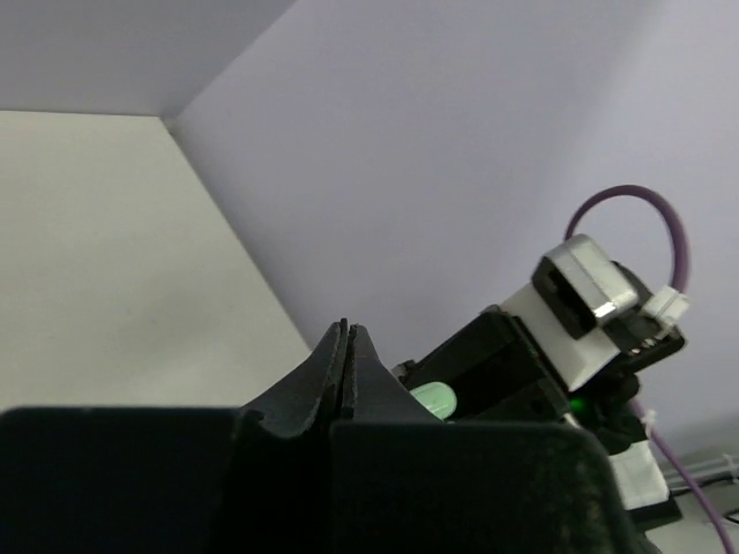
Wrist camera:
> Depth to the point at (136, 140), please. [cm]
Around 74.6 cm
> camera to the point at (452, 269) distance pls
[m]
Around 0.794 m
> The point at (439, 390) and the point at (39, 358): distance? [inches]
Around 17.6 in
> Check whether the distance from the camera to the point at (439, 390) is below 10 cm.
No
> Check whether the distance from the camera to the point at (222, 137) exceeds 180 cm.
No
